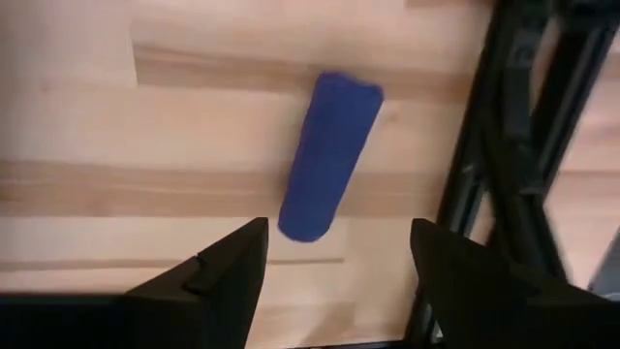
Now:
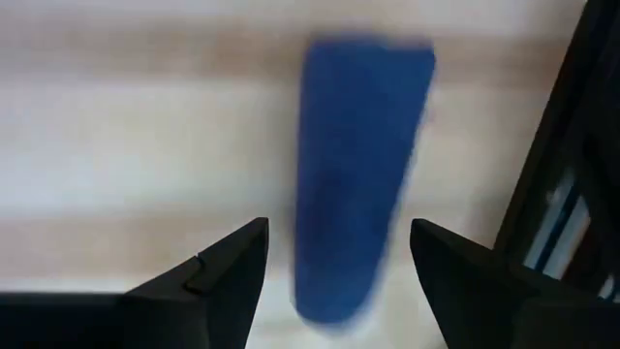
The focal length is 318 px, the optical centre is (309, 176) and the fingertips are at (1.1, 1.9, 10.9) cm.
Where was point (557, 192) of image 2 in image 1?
[470, 167]
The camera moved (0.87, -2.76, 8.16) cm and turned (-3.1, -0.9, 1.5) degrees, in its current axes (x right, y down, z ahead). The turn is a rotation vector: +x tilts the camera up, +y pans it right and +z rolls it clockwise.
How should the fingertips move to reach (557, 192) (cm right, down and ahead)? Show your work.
In image 1: (470, 167)
Lens distortion: small
Without the rotation = (470, 167) rotated by (3.1, 0.9, -1.5) degrees = (476, 145)
Parallax in x = 476 - 557 = -81 px
Pixels from centre = 476 - 309 = 167 px
Depth = (focal length · move right - pixels from centre · move ahead) / parallax = (318 · 0.87 - 167 · 8.16) / (-81) = (276.66 - 1362.72) / (-81) = -1086.06 / (-81) = 13.4 cm
Right of the camera = (x - centre x) · depth / focal length = (557 - 309) · 13.4 / 318 = 10.5 cm
Down from the camera = (y - centre y) · depth / focal length = (192 - 176) · 13.4 / 318 = 0.7 cm
Offset = (right, down, depth) - fingertips = (10.5, 0.7, 13.4) - (1.1, 1.9, 10.9) = (9.4, -1.2, 2.5) cm
Is that point where the fingertips would close? no
